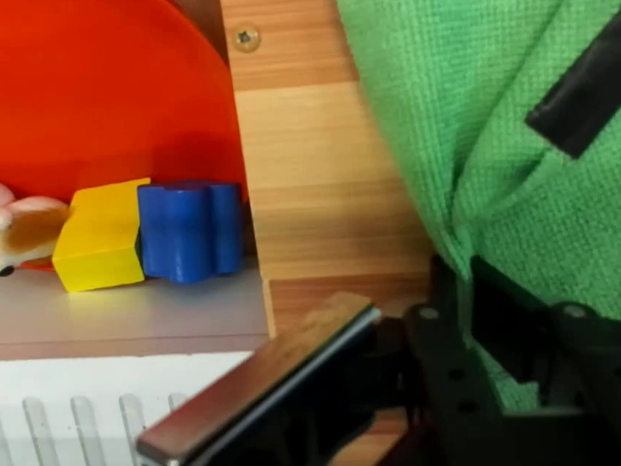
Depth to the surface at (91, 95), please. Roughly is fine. Its depth is about 240 mm.
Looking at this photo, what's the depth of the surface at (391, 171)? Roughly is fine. The surface at (391, 171) sits about 162 mm away.
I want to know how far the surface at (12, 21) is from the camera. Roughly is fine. 219 mm from the camera.
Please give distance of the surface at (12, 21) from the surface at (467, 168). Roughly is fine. Estimated: 182 mm.
